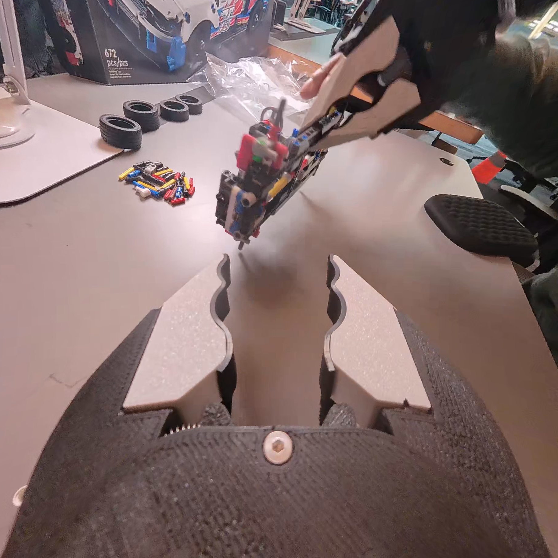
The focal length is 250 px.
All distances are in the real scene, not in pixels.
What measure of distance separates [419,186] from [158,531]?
54.8cm

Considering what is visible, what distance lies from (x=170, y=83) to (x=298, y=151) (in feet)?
1.498

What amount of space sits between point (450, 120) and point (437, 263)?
19.08 inches

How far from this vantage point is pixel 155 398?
0.063 meters

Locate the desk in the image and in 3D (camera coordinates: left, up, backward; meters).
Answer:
(82, 271), at (0.158, 0.006, -0.199)

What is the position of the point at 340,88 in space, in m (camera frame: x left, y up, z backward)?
(-0.051, 0.158, -0.204)

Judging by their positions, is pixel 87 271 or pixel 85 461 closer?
pixel 85 461

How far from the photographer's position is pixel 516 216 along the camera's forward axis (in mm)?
1010

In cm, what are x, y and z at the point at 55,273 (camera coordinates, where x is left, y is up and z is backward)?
(17.4, 0.4, -19.2)

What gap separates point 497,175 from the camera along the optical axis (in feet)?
9.755

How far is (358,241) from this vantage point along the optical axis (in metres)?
0.311

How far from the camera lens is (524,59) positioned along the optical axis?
0.791 feet

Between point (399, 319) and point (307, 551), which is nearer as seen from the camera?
point (307, 551)

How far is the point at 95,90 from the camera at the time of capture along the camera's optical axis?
0.386m

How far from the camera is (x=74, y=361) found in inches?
6.28

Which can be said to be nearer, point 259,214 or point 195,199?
point 259,214

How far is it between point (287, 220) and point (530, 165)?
327mm

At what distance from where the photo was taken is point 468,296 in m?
0.295
